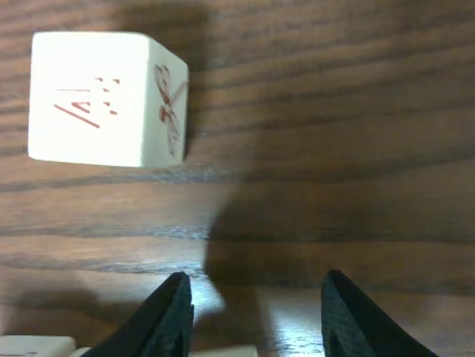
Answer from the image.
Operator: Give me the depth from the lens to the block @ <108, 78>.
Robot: 8.1 cm.
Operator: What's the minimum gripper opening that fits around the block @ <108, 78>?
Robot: 4.0 cm.
